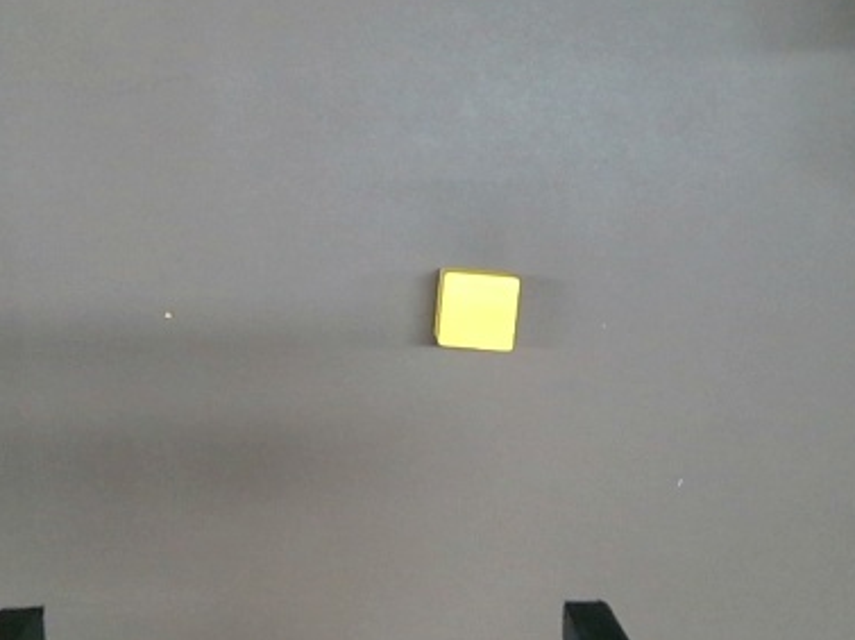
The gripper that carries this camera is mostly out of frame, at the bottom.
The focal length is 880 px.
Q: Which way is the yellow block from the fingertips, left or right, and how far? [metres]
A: right by 0.090
